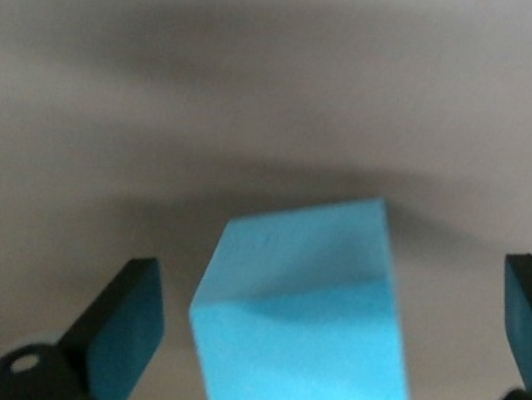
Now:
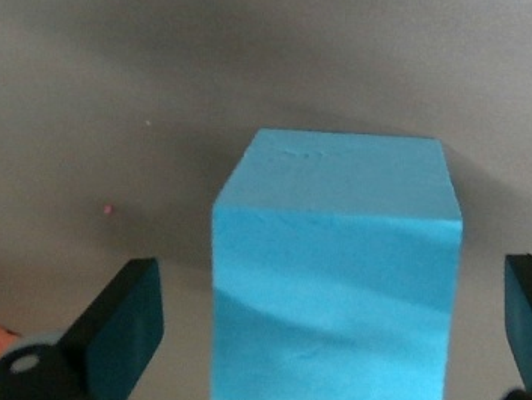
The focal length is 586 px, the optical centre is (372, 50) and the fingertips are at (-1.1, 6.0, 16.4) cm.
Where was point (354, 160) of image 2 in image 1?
[308, 239]
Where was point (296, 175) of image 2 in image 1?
[258, 262]
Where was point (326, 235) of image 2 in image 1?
[285, 316]
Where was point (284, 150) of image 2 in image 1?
[248, 238]
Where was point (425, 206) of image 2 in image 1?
[364, 273]
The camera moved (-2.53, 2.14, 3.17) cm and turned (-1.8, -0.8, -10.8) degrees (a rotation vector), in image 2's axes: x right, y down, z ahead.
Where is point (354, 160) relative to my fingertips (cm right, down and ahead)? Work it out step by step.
Same point in image 1: (308, 239)
Lens distortion: small
Without the rotation = (308, 239) rotated by (1.8, 0.8, 10.8) degrees = (285, 204)
Parallax in x = 285 - 354 = -69 px
Pixels from centre = 285 - 372 = -87 px
Depth = (focal length · move right - pixels from centre · move ahead) / parallax = (586 · (-2.53) - (-87) · 3.17) / (-69) = (-1482.58 - (-275.79)) / (-69) = -1206.79 / (-69) = 17.5 cm
Right of the camera = (x - centre x) · depth / focal length = (354 - 372) · 17.5 / 586 = -0.5 cm
Down from the camera = (y - centre y) · depth / focal length = (160 - 50) · 17.5 / 586 = 3.3 cm
From the fingertips = (right, down, depth) - fingertips = (-0.5, 3.3, 17.5) - (-1.1, 6.0, 16.4) = (0.6, -2.7, 1.1) cm
Between the fingers? no
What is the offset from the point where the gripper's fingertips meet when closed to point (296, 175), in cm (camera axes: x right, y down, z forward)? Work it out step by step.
Same point in image 1: (258, 262)
Lens distortion: small
Without the rotation = (258, 262) rotated by (1.8, 0.8, 10.8) degrees = (232, 217)
Parallax in x = 232 - 296 = -64 px
Pixels from centre = 232 - 372 = -140 px
Depth = (focal length · move right - pixels from centre · move ahead) / parallax = (586 · (-2.53) - (-140) · 3.17) / (-64) = (-1482.58 - (-443.8)) / (-64) = -1038.78 / (-64) = 16.2 cm
Right of the camera = (x - centre x) · depth / focal length = (296 - 372) · 16.2 / 586 = -2.1 cm
Down from the camera = (y - centre y) · depth / focal length = (175 - 50) · 16.2 / 586 = 3.5 cm
From the fingertips = (right, down, depth) - fingertips = (-2.1, 3.5, 16.2) - (-1.1, 6.0, 16.4) = (-1.0, -2.5, -0.2) cm
Between the fingers? no
